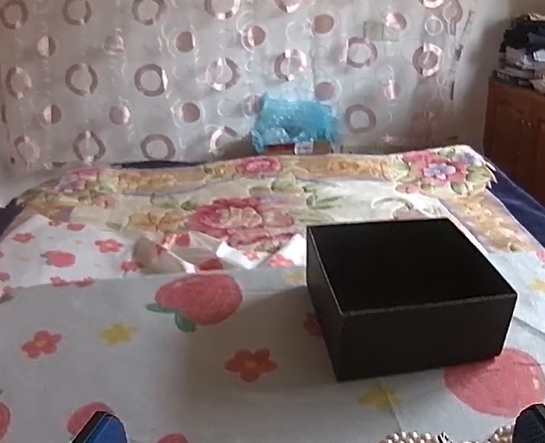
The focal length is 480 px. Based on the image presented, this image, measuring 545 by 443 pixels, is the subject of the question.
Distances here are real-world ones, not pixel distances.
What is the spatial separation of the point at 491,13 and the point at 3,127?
2403mm

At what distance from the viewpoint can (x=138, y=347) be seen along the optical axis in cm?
34.9

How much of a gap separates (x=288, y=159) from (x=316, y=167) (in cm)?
9.6

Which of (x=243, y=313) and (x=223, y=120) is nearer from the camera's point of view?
(x=243, y=313)

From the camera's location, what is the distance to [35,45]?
1906 mm

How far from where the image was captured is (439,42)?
2.057 metres

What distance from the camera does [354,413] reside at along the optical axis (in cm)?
28.2

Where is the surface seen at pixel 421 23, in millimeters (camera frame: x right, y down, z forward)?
(660, -932, 2025)

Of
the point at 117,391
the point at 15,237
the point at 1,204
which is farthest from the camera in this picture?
the point at 1,204

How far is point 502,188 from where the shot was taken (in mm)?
1338

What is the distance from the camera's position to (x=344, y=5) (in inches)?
78.93

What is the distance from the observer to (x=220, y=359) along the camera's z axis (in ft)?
1.096

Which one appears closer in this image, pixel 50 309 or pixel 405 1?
pixel 50 309

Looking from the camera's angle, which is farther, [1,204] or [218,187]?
[1,204]

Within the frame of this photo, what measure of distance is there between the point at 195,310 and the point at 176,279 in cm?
5.4

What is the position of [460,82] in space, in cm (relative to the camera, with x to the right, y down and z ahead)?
(90.2, -70.4, 217.6)

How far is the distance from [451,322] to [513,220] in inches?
39.90

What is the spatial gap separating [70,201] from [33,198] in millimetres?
129

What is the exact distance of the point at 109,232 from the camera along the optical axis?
114.3 centimetres

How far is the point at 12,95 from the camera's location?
77.88 inches

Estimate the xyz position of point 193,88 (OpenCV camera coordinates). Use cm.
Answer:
(-36.0, -59.8, 209.5)

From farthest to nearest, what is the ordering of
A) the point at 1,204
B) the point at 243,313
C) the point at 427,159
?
1. the point at 1,204
2. the point at 427,159
3. the point at 243,313

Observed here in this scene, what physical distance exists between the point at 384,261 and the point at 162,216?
3.058ft
